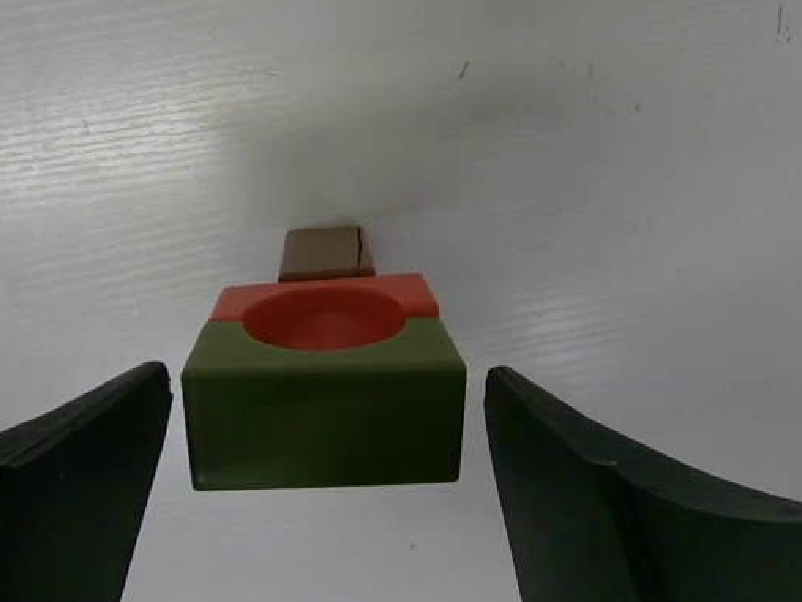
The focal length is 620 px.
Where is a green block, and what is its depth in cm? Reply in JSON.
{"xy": [280, 419], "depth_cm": 13.0}
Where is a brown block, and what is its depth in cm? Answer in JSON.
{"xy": [314, 253], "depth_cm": 20.8}
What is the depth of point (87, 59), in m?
0.21
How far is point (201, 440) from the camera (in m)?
0.13
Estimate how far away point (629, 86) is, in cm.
22.8
